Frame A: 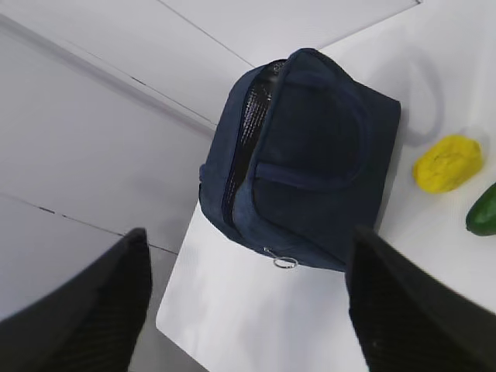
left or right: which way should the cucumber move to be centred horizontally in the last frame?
left
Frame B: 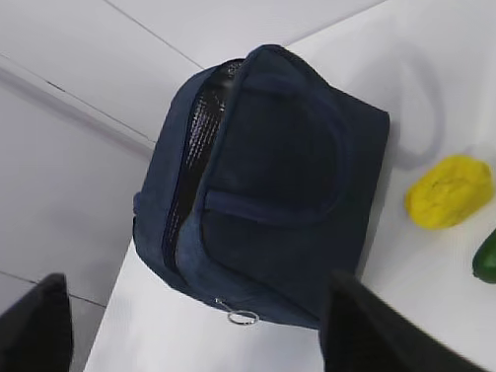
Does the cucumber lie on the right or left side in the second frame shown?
right
